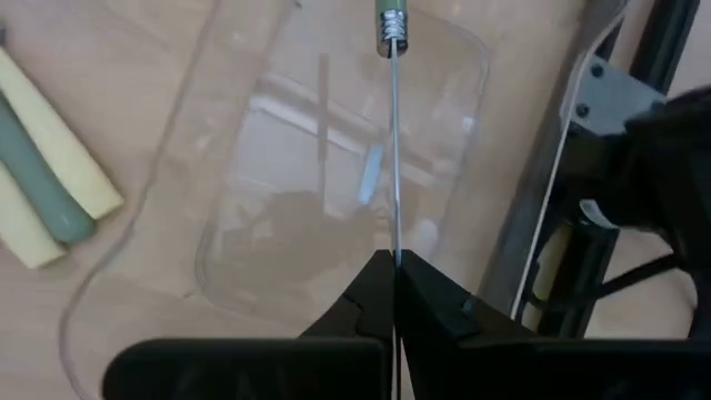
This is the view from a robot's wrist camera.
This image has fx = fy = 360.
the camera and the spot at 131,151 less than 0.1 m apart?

No.

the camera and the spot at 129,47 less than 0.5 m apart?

Yes.

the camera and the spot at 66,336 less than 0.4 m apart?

Yes.

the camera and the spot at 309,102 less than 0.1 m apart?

No.

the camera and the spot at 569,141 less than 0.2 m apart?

No.

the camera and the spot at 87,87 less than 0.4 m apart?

Yes.

